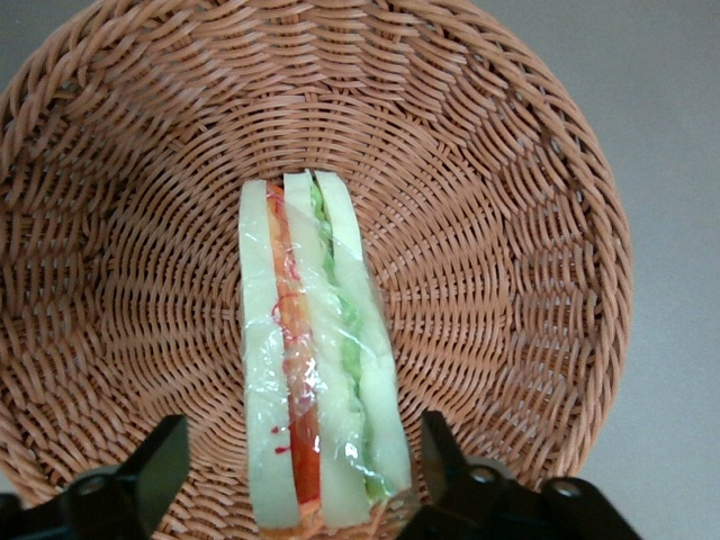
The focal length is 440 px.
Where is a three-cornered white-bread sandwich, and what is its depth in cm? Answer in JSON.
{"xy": [329, 456], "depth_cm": 13.4}
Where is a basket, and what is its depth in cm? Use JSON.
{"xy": [151, 106], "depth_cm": 19.9}
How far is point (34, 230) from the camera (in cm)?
19.4
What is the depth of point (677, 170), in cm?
23.4
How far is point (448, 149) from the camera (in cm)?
21.9
